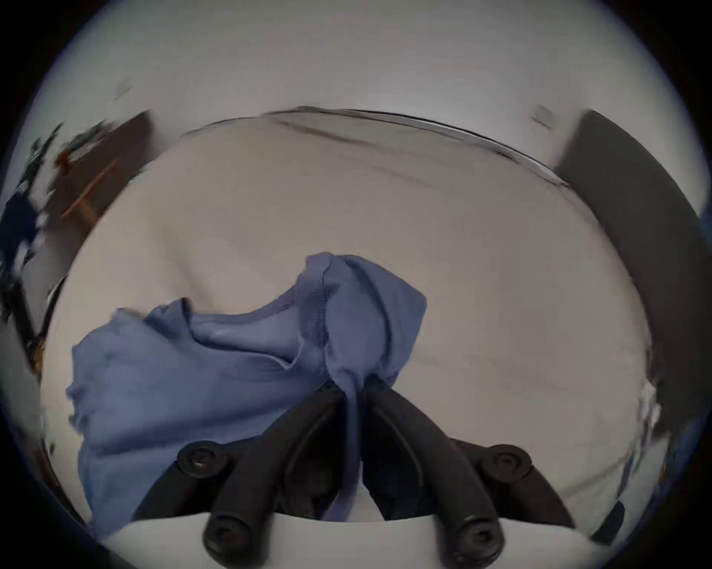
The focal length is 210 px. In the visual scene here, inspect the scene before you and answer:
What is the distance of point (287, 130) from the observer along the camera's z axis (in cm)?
52.4

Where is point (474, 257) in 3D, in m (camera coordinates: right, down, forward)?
(0.175, -0.041, 0.280)

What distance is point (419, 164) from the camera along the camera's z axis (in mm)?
422

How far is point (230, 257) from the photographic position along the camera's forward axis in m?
0.248

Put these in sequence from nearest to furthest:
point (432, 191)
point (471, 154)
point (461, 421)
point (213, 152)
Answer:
1. point (461, 421)
2. point (432, 191)
3. point (213, 152)
4. point (471, 154)

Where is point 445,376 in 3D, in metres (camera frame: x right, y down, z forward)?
(0.091, 0.094, 0.192)

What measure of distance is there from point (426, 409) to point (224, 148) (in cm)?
76.7

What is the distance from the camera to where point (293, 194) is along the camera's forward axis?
32.5cm

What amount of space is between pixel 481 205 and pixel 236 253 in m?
0.446

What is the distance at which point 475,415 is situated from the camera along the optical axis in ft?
0.555

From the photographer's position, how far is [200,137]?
0.577m

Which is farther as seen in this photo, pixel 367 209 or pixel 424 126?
pixel 424 126

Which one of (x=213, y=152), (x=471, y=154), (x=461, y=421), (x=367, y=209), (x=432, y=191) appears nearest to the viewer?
(x=461, y=421)

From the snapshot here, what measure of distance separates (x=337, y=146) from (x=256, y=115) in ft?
2.035

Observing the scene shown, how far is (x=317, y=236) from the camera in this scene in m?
0.277

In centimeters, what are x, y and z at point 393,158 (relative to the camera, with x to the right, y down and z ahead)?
(8.5, -29.5, 42.7)

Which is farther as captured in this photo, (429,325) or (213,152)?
(213,152)

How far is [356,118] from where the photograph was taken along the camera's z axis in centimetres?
62.1

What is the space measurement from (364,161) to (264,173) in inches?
8.39

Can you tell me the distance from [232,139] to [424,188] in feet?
2.083

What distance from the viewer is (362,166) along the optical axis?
0.392 meters

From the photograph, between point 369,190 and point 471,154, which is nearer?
point 369,190

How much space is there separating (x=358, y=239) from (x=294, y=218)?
0.103 m
